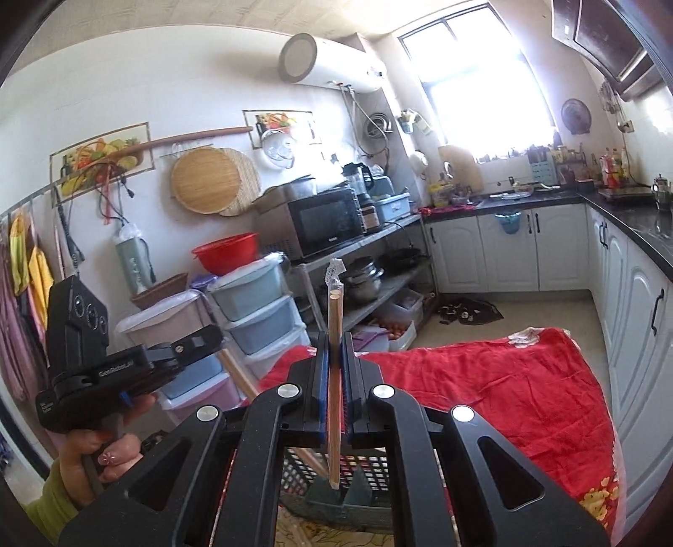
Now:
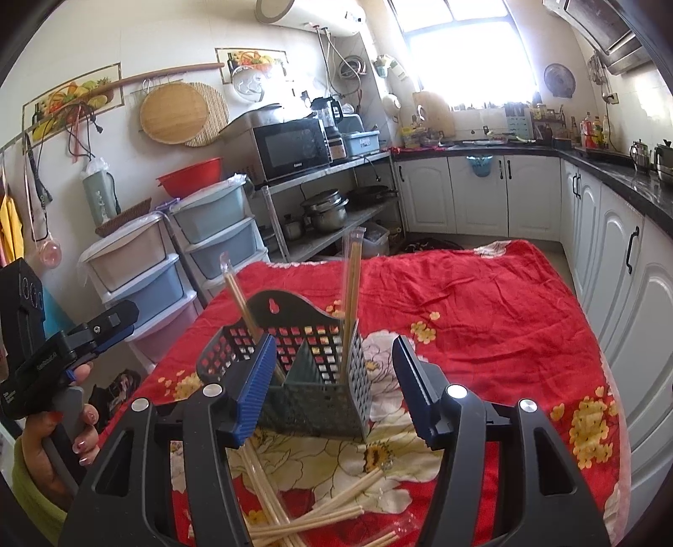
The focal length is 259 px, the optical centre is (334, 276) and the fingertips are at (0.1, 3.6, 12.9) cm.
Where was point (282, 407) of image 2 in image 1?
[336, 513]
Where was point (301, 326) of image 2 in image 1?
[355, 456]
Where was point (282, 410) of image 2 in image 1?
[335, 513]
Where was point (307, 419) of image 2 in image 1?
[356, 518]
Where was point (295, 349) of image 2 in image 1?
[350, 470]
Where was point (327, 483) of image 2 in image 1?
out of view
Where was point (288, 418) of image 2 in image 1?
[339, 517]
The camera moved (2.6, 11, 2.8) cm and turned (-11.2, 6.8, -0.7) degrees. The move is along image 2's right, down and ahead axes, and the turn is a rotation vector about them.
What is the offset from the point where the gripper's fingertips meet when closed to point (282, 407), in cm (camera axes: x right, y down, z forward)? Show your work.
In image 1: (336, 513)
Lens distortion: too large to triangulate
Depth by eye ≈ 23.9 cm
Right of the camera ≈ -5.3 cm
Down from the camera ≈ 13.4 cm
Offset = (right, down, depth) - fingertips = (-5.3, 13.4, 23.9) - (0.1, 3.6, 12.9) = (-5.4, 9.8, 11.0) cm
Between the fingers? no
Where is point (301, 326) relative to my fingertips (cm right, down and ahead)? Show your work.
In image 1: (355, 456)
Lens distortion: too large to triangulate
Depth by eye ≈ 26.8 cm
Right of the camera = (x - centre x) × depth / focal length = (301 - 334) × 26.8 / 259 = -3.4 cm
Down from the camera = (y - centre y) × depth / focal length = (326 - 276) × 26.8 / 259 = 5.2 cm
Offset = (right, down, depth) - fingertips = (-3.4, 5.2, 26.8) - (0.1, 3.6, 12.9) = (-3.5, 1.6, 13.9) cm
Between the fingers? no
